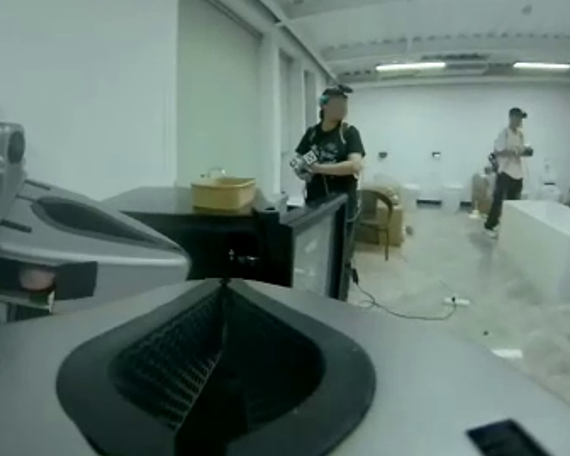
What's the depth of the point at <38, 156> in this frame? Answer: 70 cm
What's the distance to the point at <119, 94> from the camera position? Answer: 97 cm
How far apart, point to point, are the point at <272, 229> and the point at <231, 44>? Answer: 228 cm
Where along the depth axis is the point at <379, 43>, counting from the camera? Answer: 319 cm
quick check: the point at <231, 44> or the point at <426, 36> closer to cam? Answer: the point at <231, 44>
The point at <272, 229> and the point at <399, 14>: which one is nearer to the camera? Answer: the point at <272, 229>
